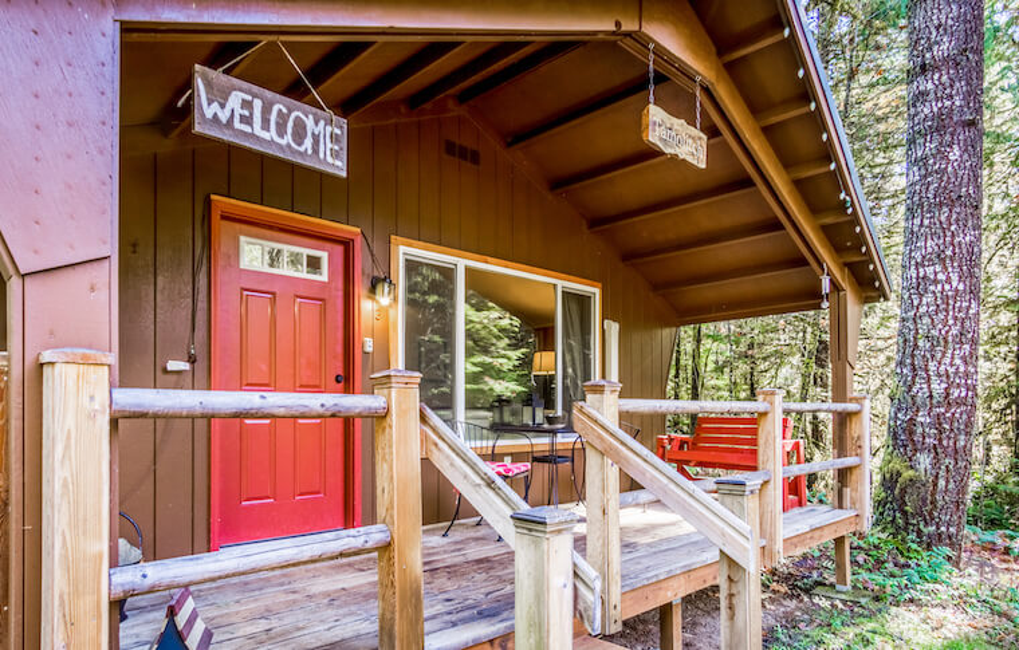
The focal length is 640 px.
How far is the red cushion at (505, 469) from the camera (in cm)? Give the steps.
Edges: (488, 466), (531, 467)
Physical size ≈ 27.2 cm
Size in the image = √((531 - 488)² + (467 - 466)²) = 43 px
Depth = focal length × physical size / size in the image = 640 × 27.2 / 43 = 404.8 cm
